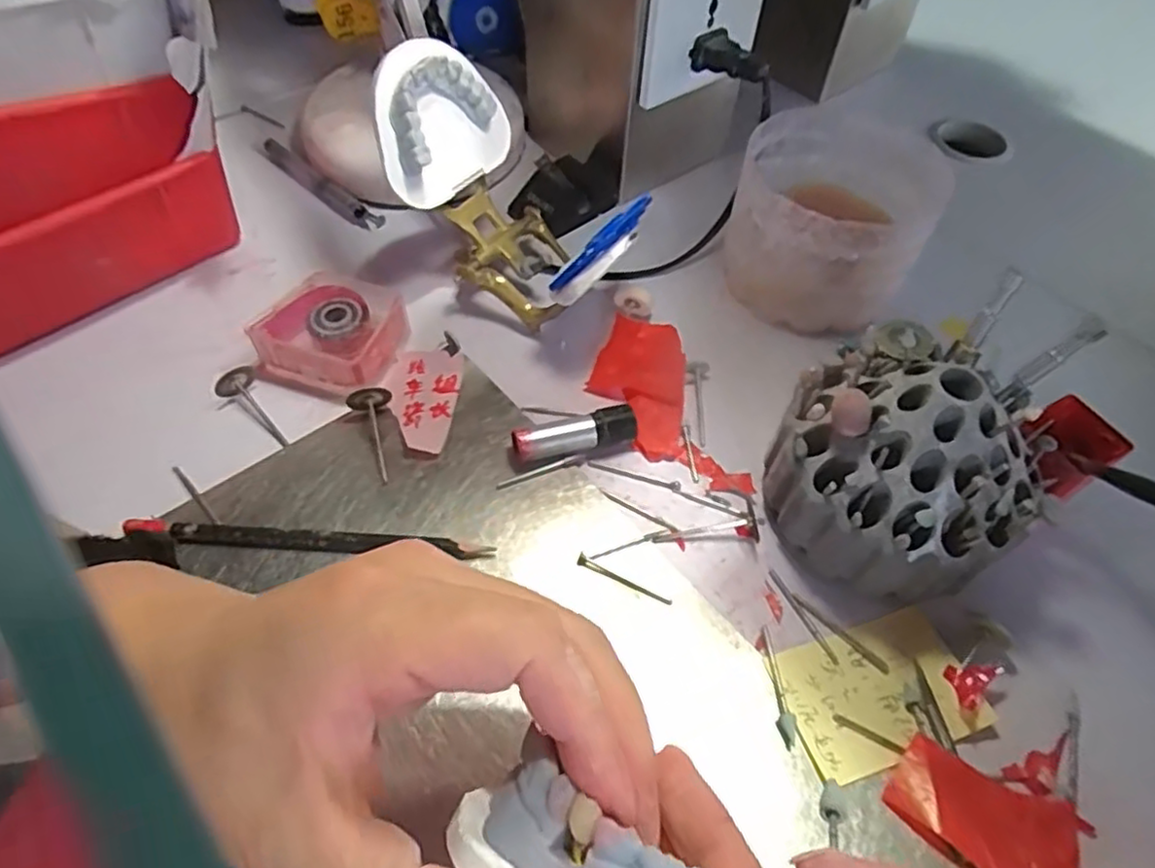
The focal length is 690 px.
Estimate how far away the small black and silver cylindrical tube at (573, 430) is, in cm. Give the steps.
Endpoints: (514, 451), (635, 420)
Real size ≈ 5.9 cm
Size in pixels = √((635 − 514)² + (451 − 420)²) = 125 px
Depth = focal length × real size / size in pixels = 690 × 5.9 / 125 = 32.6 cm
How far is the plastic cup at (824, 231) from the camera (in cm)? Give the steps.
Endpoints: (867, 116), (798, 332)
Real size ≈ 12.5 cm
Size in pixels = √((867 − 798)² + (332 − 116)²) = 227 px
Depth = focal length × real size / size in pixels = 690 × 12.5 / 227 = 38.0 cm
